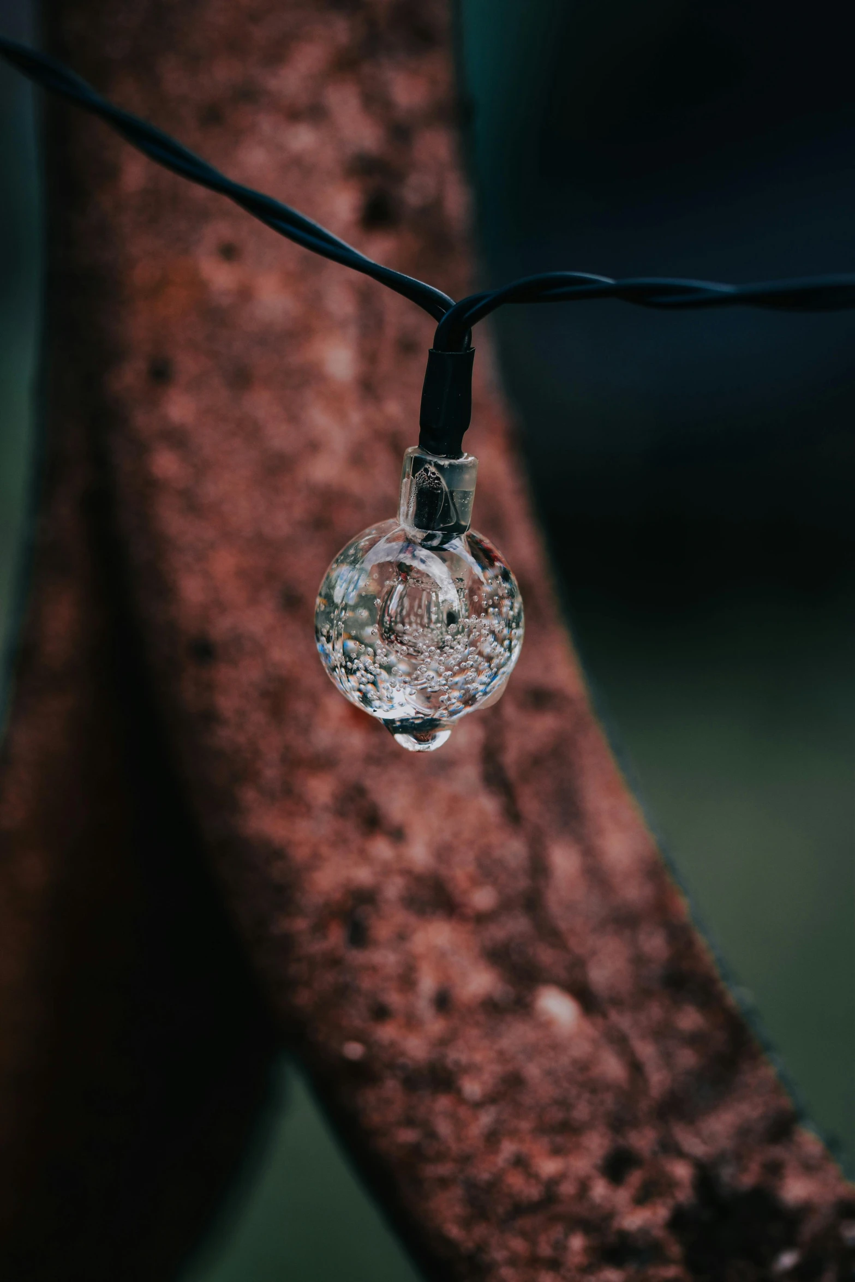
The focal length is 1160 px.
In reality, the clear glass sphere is 1in wide.
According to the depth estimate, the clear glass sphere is 5in from the camera.
